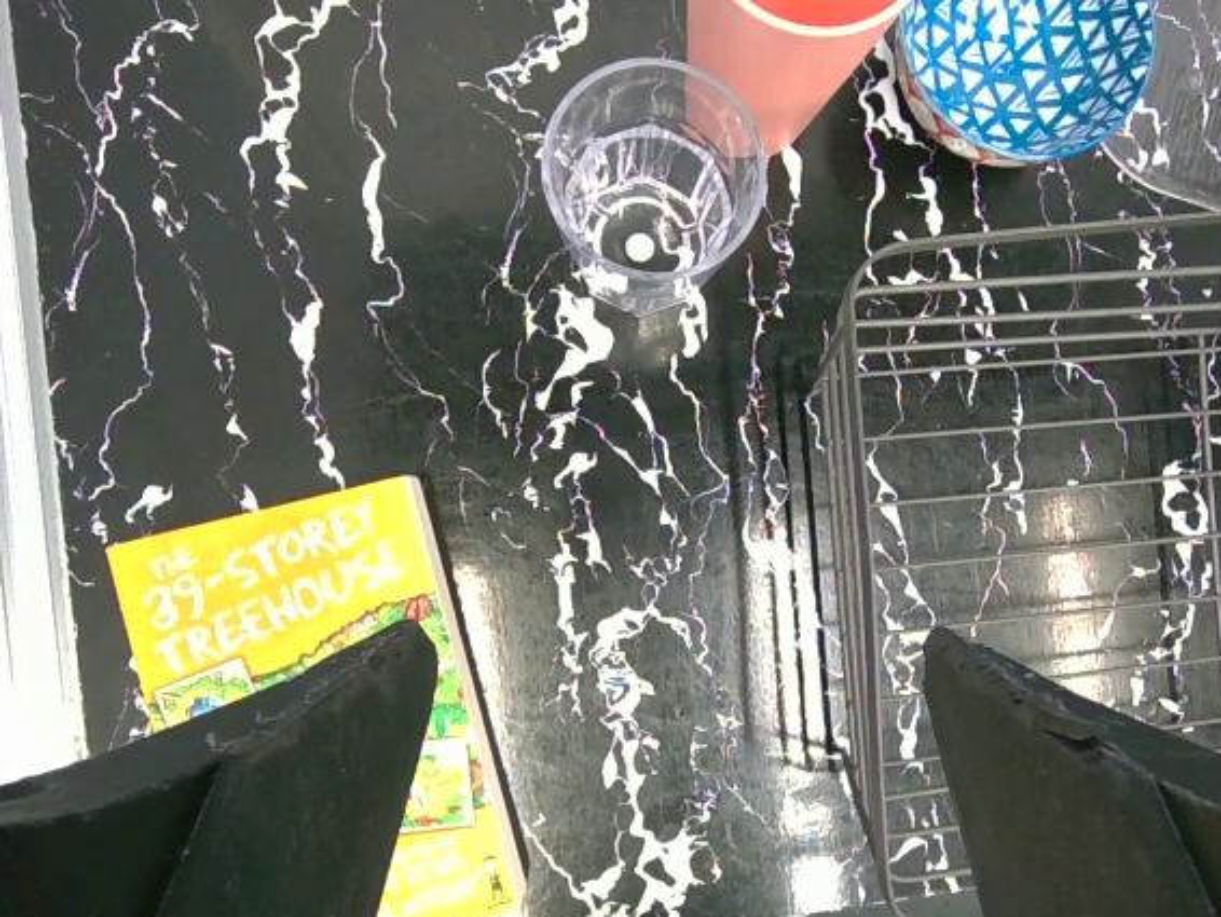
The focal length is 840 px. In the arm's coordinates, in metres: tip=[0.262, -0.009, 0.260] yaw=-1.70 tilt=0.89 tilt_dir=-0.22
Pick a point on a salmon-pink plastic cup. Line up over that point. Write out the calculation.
Salmon-pink plastic cup: at (784, 55)
Spot straight below the gripper: (625, 578)
Gap right in the picture ≈ 0.048 m
Gap up in the picture ≈ 0.189 m
Picture right, in the arm's axes = (cos(yaw), sin(yaw)) = (cos(-1.70), sin(-1.70)) = (-0.129, -0.992)
Picture up, in the arm's axes = (-sin(yaw), cos(yaw)) = (0.992, -0.129)
Move = gap right × picture right + gap up × picture up = 0.048 × (-0.129, -0.992) + 0.189 × (0.992, -0.129) = (0.181, -0.072) m
Goal = tip + move = (0.262, -0.009) + (0.181, -0.072) = (0.443, -0.081) m
Distance to move = √(0.181² + (-0.072)²) = 0.195 m
Lined up before the move (within 0.02 m)? 0.195 ≥ 0.02, so no
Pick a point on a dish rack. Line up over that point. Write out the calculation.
Dish rack: at (1105, 447)
Spot straight below the gripper: (625, 578)
Gap right in the picture ≈ 0.243 m
Gap up in the picture ≈ 0.069 m
Picture right, in the arm's axes = (cos(yaw), sin(yaw)) = (cos(-1.70), sin(-1.70)) = (-0.129, -0.992)
Picture up, in the arm's axes = (-sin(yaw), cos(yaw)) = (0.992, -0.129)
Move = gap right × picture right + gap up × picture up = 0.243 × (-0.129, -0.992) + 0.069 × (0.992, -0.129) = (0.037, -0.250) m
Goal = tip + move = (0.262, -0.009) + (0.037, -0.250) = (0.299, -0.259) m
Distance to move = √(0.037² + (-0.250)²) = 0.253 m
Lined up before the move (within 0.02 m)? 0.253 ≥ 0.02, so no
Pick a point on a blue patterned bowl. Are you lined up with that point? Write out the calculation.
Blue patterned bowl: at (1032, 80)
Spot straight below the gripper: (625, 578)
Gap right in the picture ≈ 0.180 m
Gap up in the picture ≈ 0.230 m
Picture right, in the arm's axes = (cos(yaw), sin(yaw)) = (cos(-1.70), sin(-1.70)) = (-0.129, -0.992)
Picture up, in the arm's axes = (-sin(yaw), cos(yaw)) = (0.992, -0.129)
Move = gap right × picture right + gap up × picture up = 0.180 × (-0.129, -0.992) + 0.230 × (0.992, -0.129) = (0.205, -0.208) m
Goal = tip + move = (0.262, -0.009) + (0.205, -0.208) = (0.467, -0.217) m
Distance to move = √(0.205² + (-0.208)²) = 0.292 m
Lined up (within 0.02 m)? 0.292 ≥ 0.02, so no
